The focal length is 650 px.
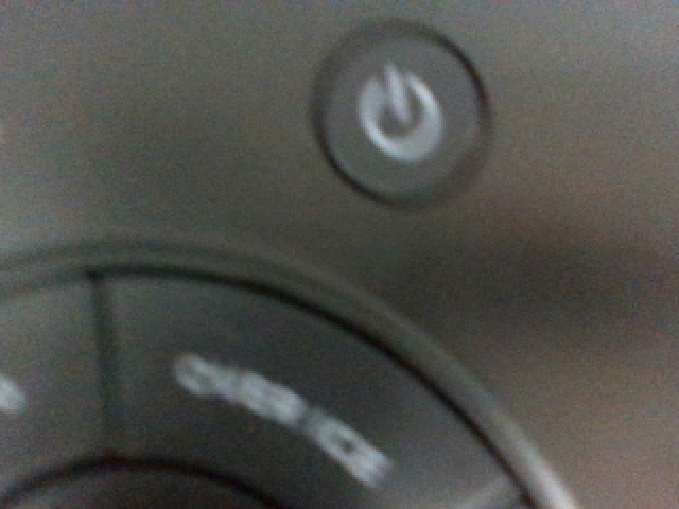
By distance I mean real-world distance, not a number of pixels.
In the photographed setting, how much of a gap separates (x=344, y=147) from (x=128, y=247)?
0.058 feet

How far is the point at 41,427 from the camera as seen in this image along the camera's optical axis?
0.157 ft

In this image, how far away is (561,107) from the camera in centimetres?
4.6

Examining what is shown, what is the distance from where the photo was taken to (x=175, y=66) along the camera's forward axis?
0.049 meters

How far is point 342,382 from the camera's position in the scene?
4.6 cm

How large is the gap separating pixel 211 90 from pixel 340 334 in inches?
0.81

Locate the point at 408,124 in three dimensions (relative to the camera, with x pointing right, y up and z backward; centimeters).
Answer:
(0.4, 0.9, -4.7)

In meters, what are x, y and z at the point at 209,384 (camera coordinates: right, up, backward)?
(-0.010, -0.009, -0.047)

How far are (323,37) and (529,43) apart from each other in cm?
1.5

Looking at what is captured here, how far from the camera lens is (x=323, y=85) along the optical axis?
48 millimetres

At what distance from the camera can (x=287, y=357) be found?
0.153 feet

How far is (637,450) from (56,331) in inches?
1.66

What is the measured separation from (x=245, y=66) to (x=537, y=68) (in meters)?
0.021

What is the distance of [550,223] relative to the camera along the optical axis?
1.82 inches

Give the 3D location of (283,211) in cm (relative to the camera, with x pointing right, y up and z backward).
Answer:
(-0.5, 0.3, -4.8)

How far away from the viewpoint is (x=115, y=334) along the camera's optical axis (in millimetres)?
48

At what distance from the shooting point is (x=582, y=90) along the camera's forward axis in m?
0.046
